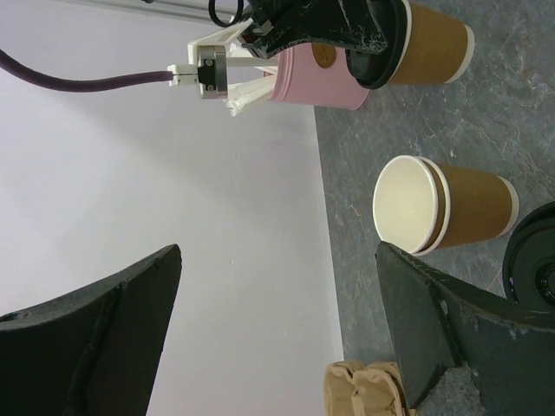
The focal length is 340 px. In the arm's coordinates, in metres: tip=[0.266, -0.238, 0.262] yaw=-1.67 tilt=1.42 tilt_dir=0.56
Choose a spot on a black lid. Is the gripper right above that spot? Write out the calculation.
Black lid: at (529, 262)
Going straight down, the gripper lands at: (531, 243)
Error right in the image ≈ -0.001 m
Error up in the image ≈ -0.011 m
Image right, in the arm's axes = (cos(yaw), sin(yaw)) = (cos(-1.67), sin(-1.67)) = (-0.099, -0.995)
Image up, in the arm's axes = (-sin(yaw), cos(yaw)) = (0.995, -0.099)
Move = error right × image right + error up × image up = -0.001 × (-0.099, -0.995) + (-0.011) × (0.995, -0.099) = (-0.011, 0.002) m
New position = tip + move = (0.266, -0.238) + (-0.011, 0.002) = (0.255, -0.236) m
Length of the move = √((-0.011)² + 0.002²) = 0.011 m
Lined up (within 0.02 m)? 0.011 < 0.02, so yes
